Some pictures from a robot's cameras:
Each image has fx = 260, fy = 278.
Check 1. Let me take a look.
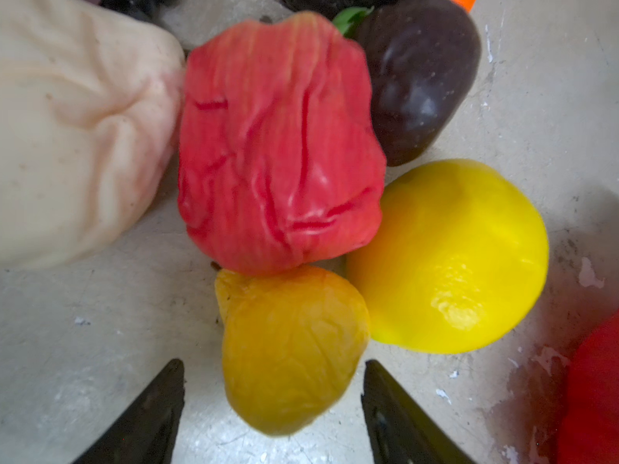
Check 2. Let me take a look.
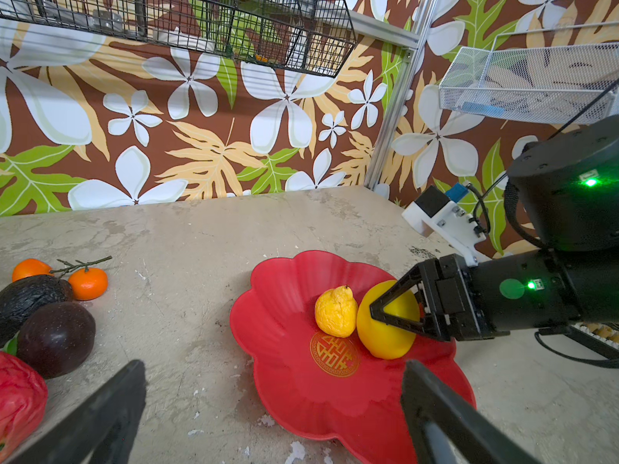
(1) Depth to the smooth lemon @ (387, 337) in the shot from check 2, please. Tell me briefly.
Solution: 290 mm or so.
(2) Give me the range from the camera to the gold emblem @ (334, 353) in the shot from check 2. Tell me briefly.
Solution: Approximately 316 mm.
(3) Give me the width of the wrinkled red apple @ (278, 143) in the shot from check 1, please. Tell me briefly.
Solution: Looks like 55 mm.
